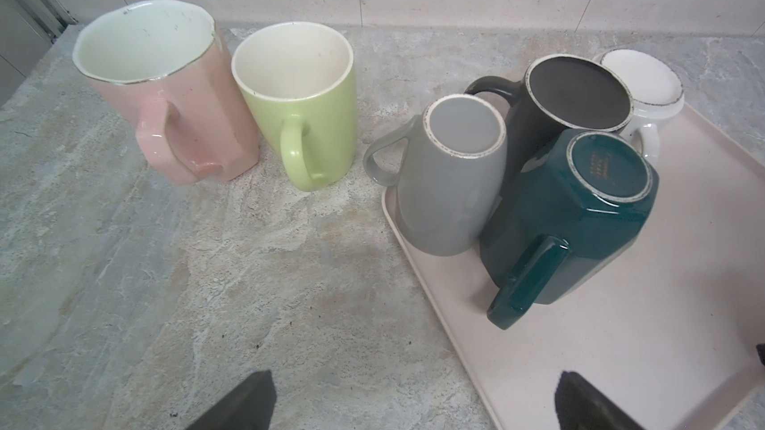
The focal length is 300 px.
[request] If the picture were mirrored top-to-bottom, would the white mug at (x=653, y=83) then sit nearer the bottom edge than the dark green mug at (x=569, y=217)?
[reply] yes
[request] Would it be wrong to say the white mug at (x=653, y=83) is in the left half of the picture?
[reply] yes
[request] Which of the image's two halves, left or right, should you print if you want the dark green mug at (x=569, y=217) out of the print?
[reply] left
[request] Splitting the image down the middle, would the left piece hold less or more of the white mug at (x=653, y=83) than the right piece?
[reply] less
